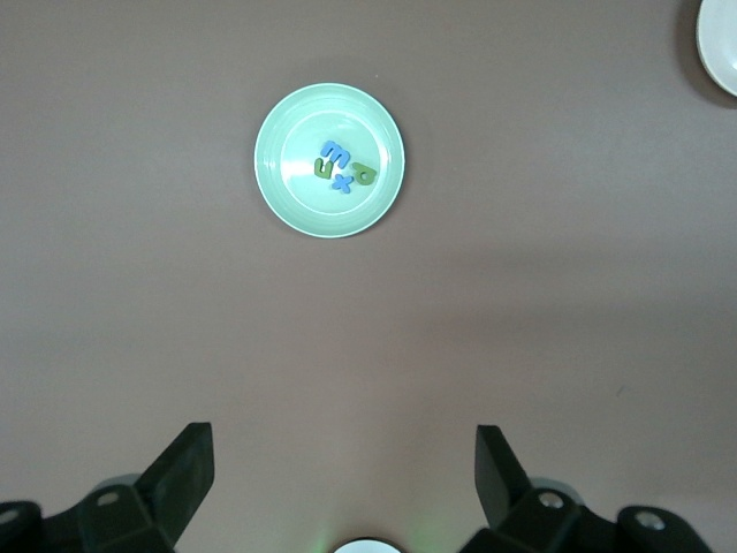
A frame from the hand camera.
The spot at pixel (583, 234): how much farther than the spot at pixel (479, 532) in cm? Number only. 53.2
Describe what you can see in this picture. A round, pale green plate holding four small letter shapes, two blue and two green, sits on a plain greyish surface. Two black gripper fingers reach in from the bottom corners. Parts of white, rounded objects show at the upper right and at the bottom edge.
What's the camera depth reading for the green plate located at (289, 183) in cm? Number only. 61.7
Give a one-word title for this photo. Letters
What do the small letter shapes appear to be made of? They look like they are made of plastic or foam.
